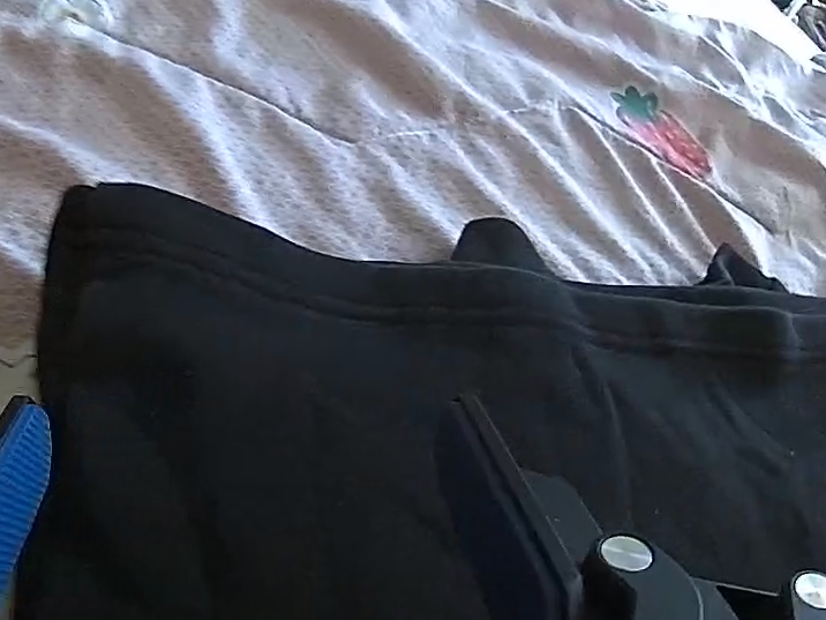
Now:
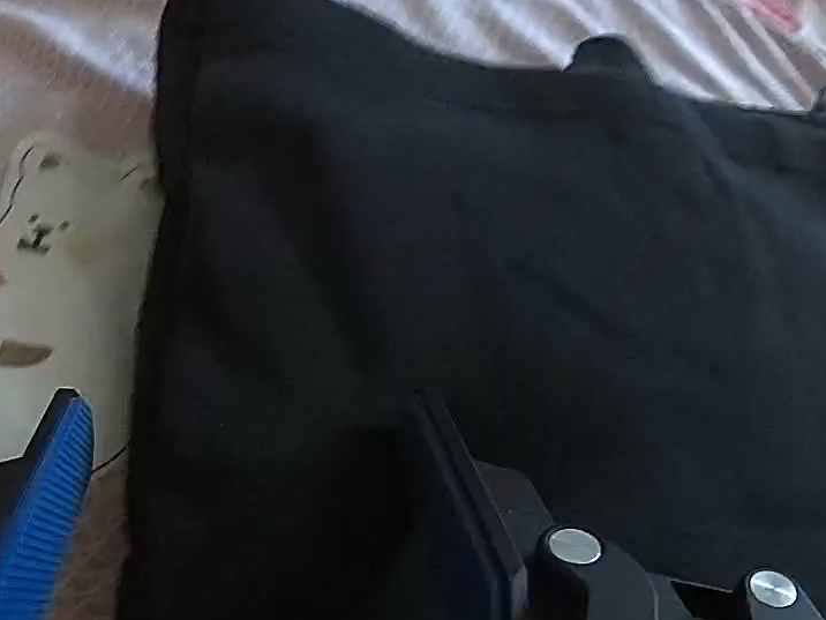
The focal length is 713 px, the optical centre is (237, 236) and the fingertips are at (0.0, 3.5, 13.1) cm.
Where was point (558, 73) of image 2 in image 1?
[440, 266]
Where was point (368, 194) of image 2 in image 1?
[229, 421]
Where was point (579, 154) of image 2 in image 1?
[445, 361]
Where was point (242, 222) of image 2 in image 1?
[112, 446]
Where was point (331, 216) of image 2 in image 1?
[192, 445]
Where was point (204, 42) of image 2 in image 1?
[88, 257]
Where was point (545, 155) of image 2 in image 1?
[409, 365]
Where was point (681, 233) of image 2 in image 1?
[538, 439]
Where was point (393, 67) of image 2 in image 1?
[270, 275]
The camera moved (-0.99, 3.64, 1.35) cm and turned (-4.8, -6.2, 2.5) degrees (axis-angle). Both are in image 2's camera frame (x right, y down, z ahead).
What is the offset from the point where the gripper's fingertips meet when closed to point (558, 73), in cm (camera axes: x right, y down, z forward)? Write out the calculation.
In image 1: (440, 266)
Lens distortion: too large to triangulate
Estimated depth ≈ 18.5 cm
Right of the camera ≈ 9.2 cm
Down from the camera ≈ -4.7 cm
Offset = (right, down, depth) − fingertips = (9.2, -4.7, 18.5) − (0.0, 3.5, 13.1) = (9.2, -8.2, 5.4) cm
Between the fingers? no
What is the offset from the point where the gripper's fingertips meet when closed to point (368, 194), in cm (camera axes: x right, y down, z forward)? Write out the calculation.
In image 1: (229, 421)
Lens distortion: small
Without the rotation = (229, 421) rotated by (4.8, 6.2, -2.5) degrees = (313, 358)
Parallax in y = 358 − 194 = 164 px
Pixels from centre = 358 − 236 = 122 px
Depth = (focal length × move down − pixels from centre × move ahead) ÷ parallax = (713 × 3.64 − 122 × 1.35) ÷ 164 = (2595.32 − 164.7) ÷ 164 = 2430.62 ÷ 164 = 14.8 cm
Right of the camera = (x − centre x) × depth ÷ focal length = (368 − 237) × 14.8 ÷ 713 = 2.7 cm
Down from the camera = (y − centre y) × depth ÷ focal length = (194 − 236) × 14.8 ÷ 713 = -0.9 cm
Offset = (right, down, depth) − fingertips = (2.7, -0.9, 14.8) − (0.0, 3.5, 13.1) = (2.7, -4.4, 1.7) cm
Between the fingers? no
